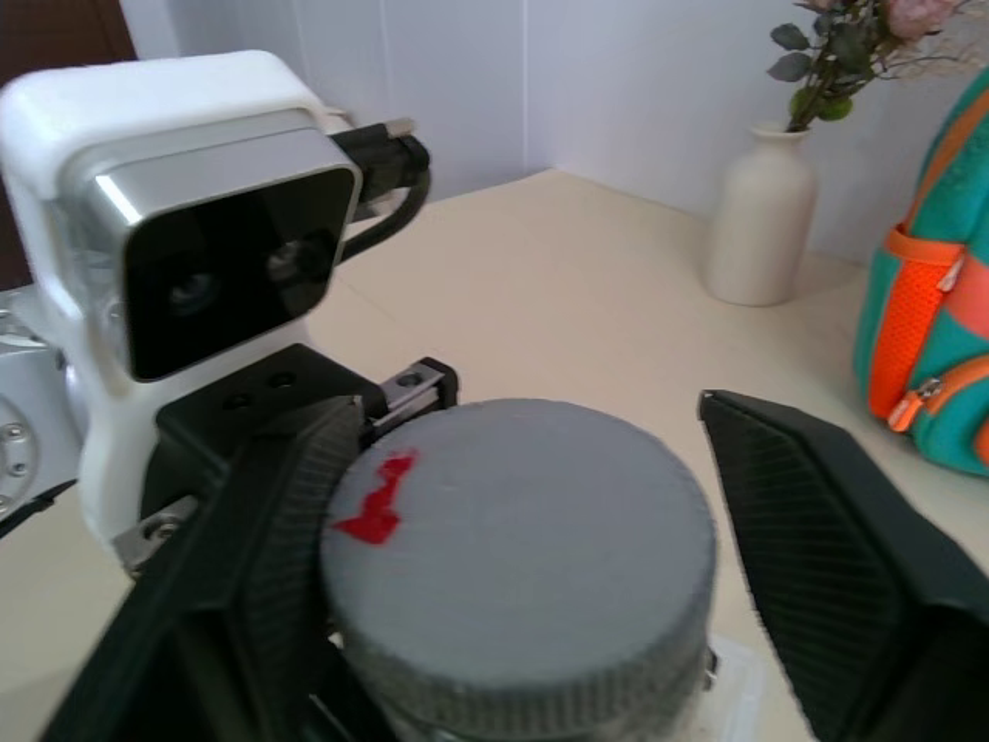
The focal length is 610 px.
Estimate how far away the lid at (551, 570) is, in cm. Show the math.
Real size ≈ 4.6 cm
Edges: (322, 570), (716, 570)
Apparent size = 716 − 322 = 394 px
Distance from the camera = focal length × real size / apparent size = 610 × 4.6 / 394 = 7.1 cm
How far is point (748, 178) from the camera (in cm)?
50.3
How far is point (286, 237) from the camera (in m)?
0.11
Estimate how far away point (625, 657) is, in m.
0.06
